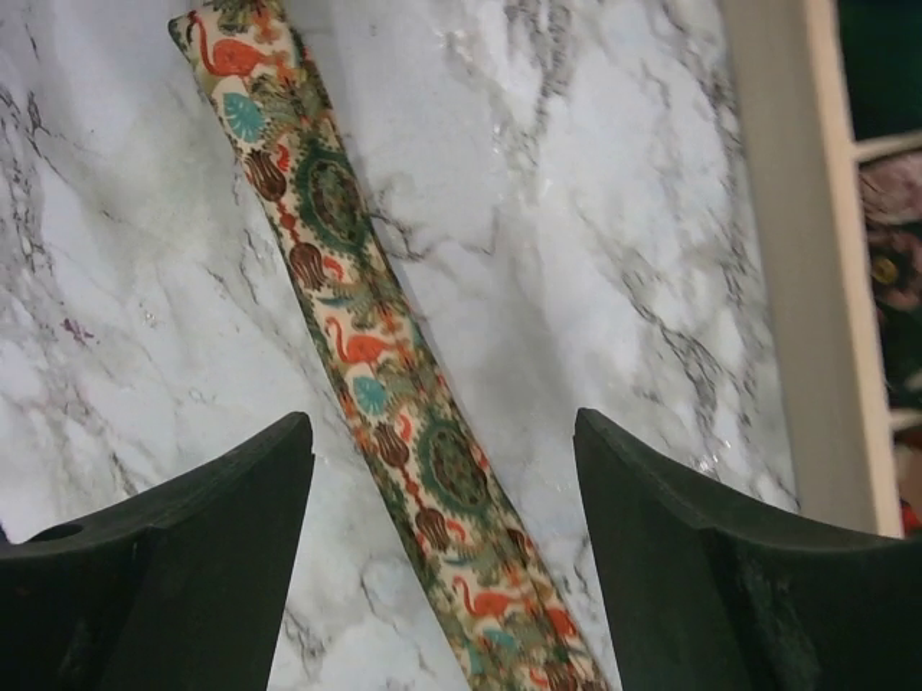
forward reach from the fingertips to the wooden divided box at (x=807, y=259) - 51 millimetres
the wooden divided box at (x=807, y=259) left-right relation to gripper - Right
